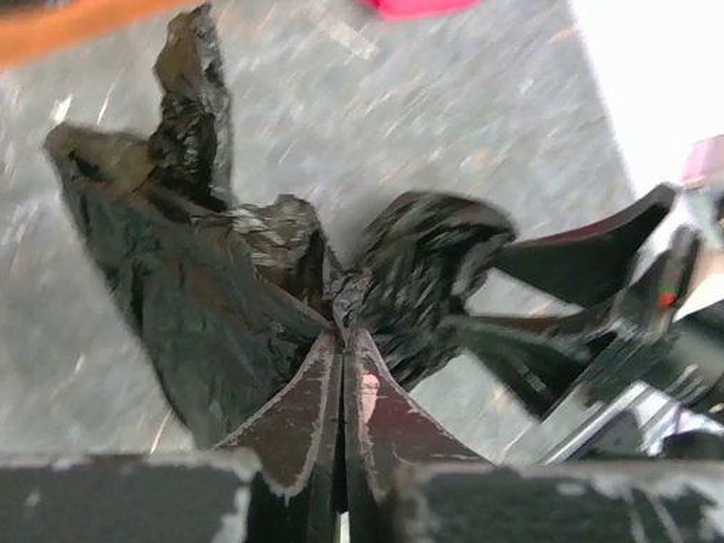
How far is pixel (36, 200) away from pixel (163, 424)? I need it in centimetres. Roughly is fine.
Approximately 14 centimetres.
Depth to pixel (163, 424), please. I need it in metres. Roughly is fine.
Approximately 0.34 metres.
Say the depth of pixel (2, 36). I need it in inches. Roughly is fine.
Approximately 11 inches.
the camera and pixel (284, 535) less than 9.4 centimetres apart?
Yes.
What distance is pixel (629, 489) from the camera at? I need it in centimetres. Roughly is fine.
Approximately 3 centimetres.
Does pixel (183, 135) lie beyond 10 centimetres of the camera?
Yes.
